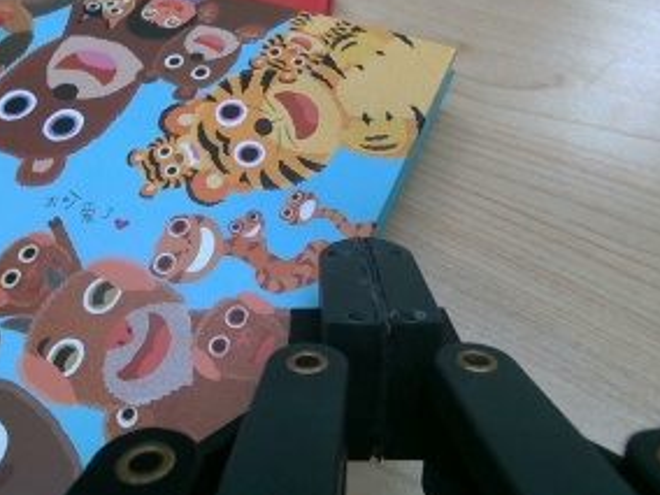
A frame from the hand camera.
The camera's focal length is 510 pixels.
the point at column 384, row 184 depth ... 139 millimetres
the cover at pixel column 63, row 205 distance to camera ... 137 millimetres
the point at column 19, row 386 distance to camera ... 114 millimetres
depth of the point at column 461, row 226 ... 140 millimetres
the point at column 428, row 382 range from camera ... 72 millimetres
range to the point at column 584, row 38 ... 173 millimetres
